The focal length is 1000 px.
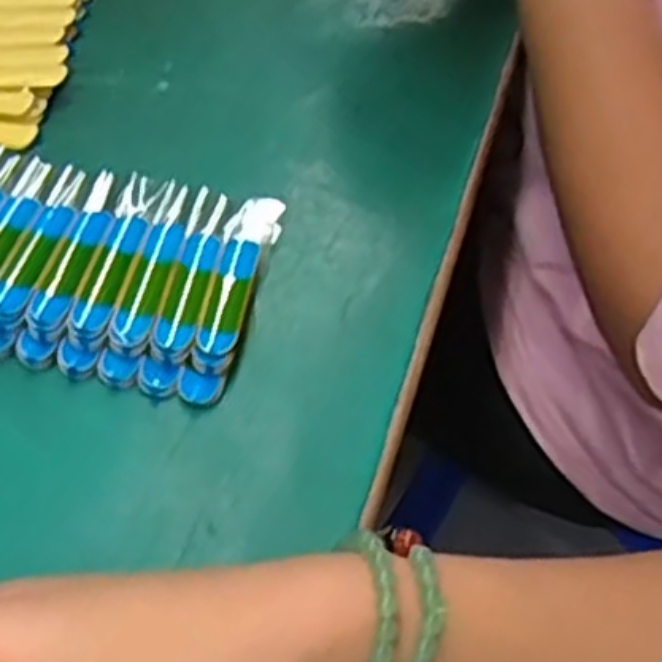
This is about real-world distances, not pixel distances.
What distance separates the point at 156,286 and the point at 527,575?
0.565 ft

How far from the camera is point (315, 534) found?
0.336m

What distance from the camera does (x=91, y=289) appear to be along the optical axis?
369 mm

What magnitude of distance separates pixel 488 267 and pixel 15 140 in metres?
0.297

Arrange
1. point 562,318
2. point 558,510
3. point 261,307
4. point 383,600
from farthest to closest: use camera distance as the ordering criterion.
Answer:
point 558,510, point 562,318, point 261,307, point 383,600

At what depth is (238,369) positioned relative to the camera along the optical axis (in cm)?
37.2

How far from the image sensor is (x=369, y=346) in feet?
1.273

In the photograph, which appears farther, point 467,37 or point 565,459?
point 565,459

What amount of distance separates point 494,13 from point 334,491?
0.304 m

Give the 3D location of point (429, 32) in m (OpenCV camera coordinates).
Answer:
(0.050, -0.154, 0.524)

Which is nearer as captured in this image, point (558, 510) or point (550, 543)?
point (558, 510)

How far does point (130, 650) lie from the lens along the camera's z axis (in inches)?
9.16

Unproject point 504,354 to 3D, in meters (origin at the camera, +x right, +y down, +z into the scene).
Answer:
(0.102, 0.014, 0.595)

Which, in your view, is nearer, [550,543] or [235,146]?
[235,146]

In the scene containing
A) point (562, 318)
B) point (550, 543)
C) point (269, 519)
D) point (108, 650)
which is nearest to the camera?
point (108, 650)

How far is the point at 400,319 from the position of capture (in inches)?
15.81

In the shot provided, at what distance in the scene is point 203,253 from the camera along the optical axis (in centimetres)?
39.2

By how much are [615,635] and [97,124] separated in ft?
0.989

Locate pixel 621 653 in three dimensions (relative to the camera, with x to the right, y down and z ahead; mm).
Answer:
(86, 95, 297)

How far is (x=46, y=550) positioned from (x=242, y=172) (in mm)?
184

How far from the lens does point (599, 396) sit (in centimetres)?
58.3

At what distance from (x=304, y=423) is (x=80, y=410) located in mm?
81

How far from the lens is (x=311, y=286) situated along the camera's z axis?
1.313ft
